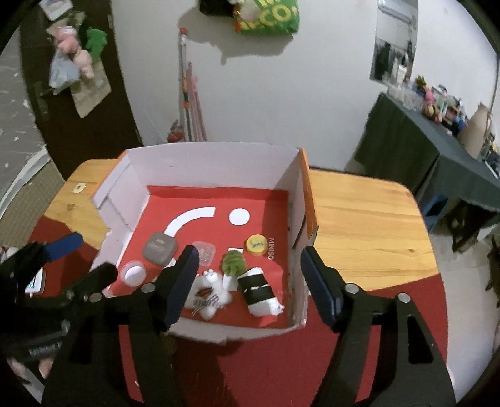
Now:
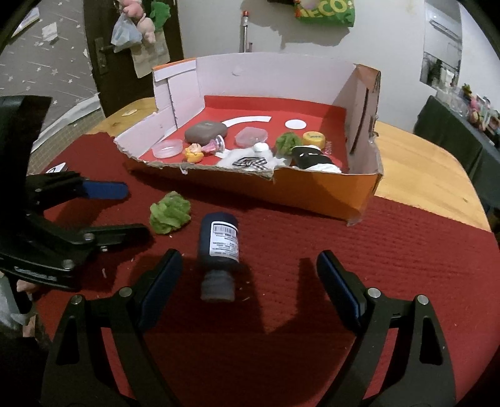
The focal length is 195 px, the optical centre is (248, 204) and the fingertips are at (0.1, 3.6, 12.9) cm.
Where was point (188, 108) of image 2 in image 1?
[135, 205]
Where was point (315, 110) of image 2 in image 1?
[257, 195]
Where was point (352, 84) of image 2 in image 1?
[294, 171]
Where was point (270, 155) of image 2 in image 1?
[220, 284]
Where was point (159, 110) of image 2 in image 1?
[111, 228]
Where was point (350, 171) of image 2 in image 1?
[290, 278]
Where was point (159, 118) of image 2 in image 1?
[113, 235]
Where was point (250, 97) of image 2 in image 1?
[191, 187]
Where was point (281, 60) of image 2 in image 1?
[216, 148]
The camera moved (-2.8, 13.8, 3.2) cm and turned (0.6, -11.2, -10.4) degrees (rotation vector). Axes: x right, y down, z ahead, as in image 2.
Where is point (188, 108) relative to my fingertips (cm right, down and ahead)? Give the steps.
Same point in image 1: (135, 205)
Lens distortion: too large to triangulate
Estimated depth ≈ 28.1 cm
Right of the camera ≈ -9.9 cm
Down from the camera ≈ -15.7 cm
From the fingertips = (right, down, depth) - fingertips = (-9.9, -15.7, 28.1) - (0.1, 3.6, 12.9) = (-10.0, -19.3, 15.2) cm
Would closing now pinch that exact spot? no
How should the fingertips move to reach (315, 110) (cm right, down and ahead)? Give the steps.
Same point in image 1: (257, 195)
Lens distortion: too large to triangulate
Estimated depth ≈ 25.7 cm
Right of the camera ≈ 10.0 cm
Down from the camera ≈ -14.0 cm
From the fingertips = (right, down, depth) - fingertips = (10.0, -14.0, 25.7) - (0.1, 3.6, 12.9) = (9.9, -17.6, 12.8) cm
Would closing now pinch that exact spot? no
